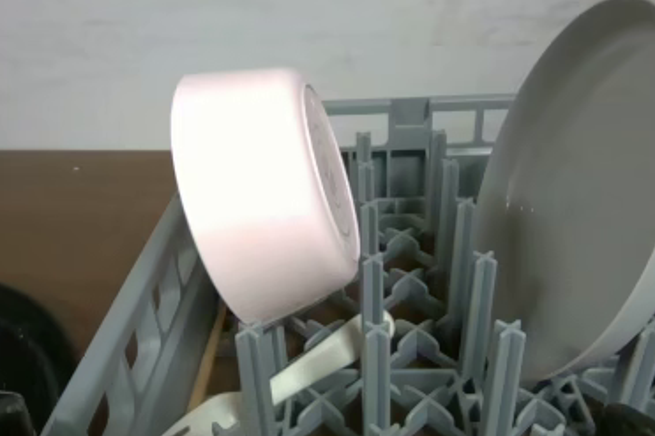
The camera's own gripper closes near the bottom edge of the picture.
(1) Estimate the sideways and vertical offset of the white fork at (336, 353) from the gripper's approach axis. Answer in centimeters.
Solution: 1.6 centimeters to the right / 12.4 centimeters down
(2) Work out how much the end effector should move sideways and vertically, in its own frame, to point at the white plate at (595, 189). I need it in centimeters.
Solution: 13.1 centimeters to the right / 2.3 centimeters down
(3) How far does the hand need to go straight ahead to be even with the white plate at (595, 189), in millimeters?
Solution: Approximately 171 millimeters
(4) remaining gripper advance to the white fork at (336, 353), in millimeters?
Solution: Approximately 182 millimeters
